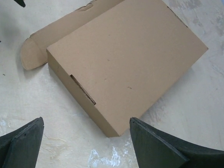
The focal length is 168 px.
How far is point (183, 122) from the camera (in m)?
0.34
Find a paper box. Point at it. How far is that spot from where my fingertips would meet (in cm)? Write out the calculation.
Where the fingertips would meet: pixel (86, 116), depth ≈ 14.8 cm
Paper box: pixel (126, 62), depth ≈ 28.6 cm
Forward = object depth - fingertip depth = 28.6 - 14.8 = 13.8 cm
Right of the fingertips ≈ 6.6 cm
Down from the fingertips ≈ -6.9 cm
Straight-line distance = sqrt(forward^2 + right^2 + down^2) = sqrt(13.8^2 + 6.6^2 + (-6.9)^2) = 16.8 cm
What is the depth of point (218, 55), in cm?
41.1
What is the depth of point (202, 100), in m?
0.36
